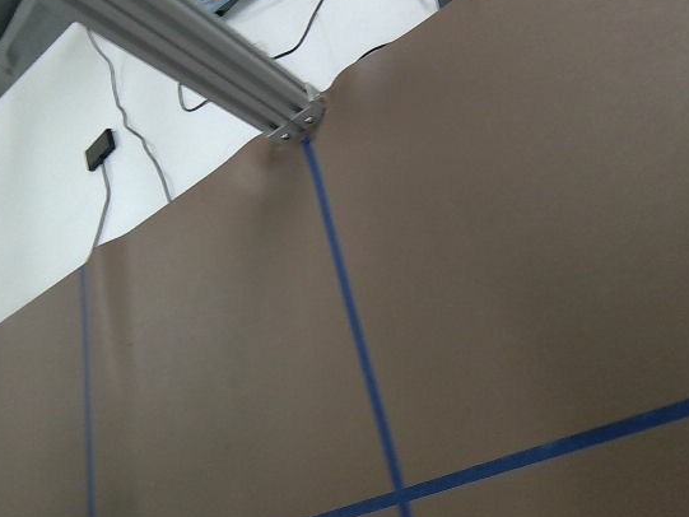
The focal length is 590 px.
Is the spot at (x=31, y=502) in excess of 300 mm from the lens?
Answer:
yes
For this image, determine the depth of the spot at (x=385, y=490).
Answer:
around 485 mm
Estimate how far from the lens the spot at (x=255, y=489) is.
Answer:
around 559 mm
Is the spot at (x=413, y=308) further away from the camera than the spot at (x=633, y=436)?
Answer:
yes
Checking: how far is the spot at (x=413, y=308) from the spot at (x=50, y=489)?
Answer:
around 546 mm
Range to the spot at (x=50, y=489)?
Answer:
around 736 mm
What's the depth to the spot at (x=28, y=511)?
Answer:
around 751 mm
